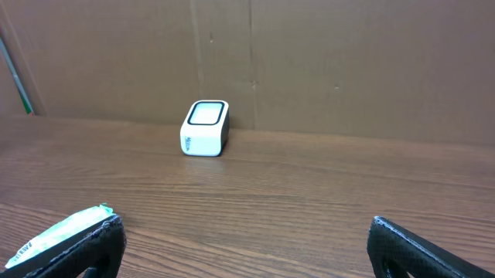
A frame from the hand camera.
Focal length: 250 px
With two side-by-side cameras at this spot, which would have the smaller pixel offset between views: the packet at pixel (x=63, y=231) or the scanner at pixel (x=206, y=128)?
the scanner
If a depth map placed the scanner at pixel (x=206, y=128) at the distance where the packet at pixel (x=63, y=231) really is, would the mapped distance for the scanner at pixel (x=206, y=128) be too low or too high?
too low
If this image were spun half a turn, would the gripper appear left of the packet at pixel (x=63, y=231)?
yes
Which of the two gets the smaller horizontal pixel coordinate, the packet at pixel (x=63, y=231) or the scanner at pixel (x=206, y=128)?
the packet
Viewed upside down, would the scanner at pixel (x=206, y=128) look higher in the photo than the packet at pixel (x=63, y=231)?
no
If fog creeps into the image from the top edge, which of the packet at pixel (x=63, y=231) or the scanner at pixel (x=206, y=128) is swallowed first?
the scanner
